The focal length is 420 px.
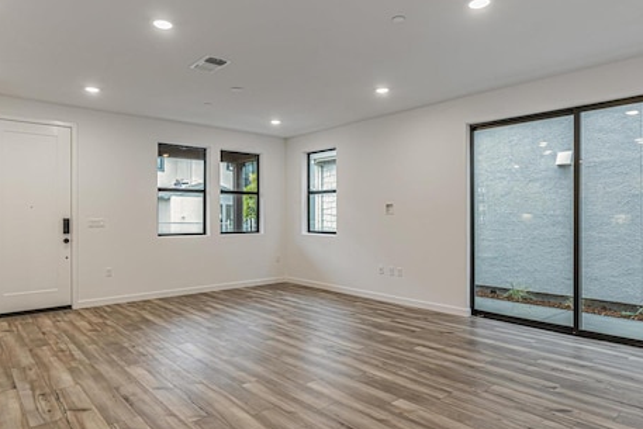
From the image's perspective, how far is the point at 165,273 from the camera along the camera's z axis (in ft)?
21.2

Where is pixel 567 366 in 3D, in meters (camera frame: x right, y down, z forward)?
(2.03, 1.25, 3.59)

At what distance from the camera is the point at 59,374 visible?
3269mm

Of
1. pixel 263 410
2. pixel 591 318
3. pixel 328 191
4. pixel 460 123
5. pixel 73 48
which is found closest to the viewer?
pixel 263 410

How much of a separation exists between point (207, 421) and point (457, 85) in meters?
4.22

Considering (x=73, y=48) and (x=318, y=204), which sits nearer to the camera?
(x=73, y=48)

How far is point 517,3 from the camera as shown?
2957 millimetres

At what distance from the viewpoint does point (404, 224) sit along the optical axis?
600 centimetres

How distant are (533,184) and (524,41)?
185cm

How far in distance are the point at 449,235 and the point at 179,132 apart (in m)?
4.36

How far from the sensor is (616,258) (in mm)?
4292

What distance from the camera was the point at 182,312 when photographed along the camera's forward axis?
542 centimetres

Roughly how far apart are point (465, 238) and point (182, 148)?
4.53 metres

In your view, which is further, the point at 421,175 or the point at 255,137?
the point at 255,137

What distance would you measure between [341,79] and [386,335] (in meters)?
2.77

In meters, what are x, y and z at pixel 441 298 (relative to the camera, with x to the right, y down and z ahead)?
(1.55, 1.10, 5.58)

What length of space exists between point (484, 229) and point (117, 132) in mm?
5224

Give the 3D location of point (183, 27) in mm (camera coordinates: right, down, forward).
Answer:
(-1078, -1461, 3218)

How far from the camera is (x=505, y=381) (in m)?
3.22

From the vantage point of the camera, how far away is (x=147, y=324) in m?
4.85

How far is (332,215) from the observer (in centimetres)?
727

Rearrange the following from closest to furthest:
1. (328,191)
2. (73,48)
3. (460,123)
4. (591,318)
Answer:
1. (73,48)
2. (591,318)
3. (460,123)
4. (328,191)

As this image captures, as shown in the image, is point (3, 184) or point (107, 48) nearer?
point (107, 48)
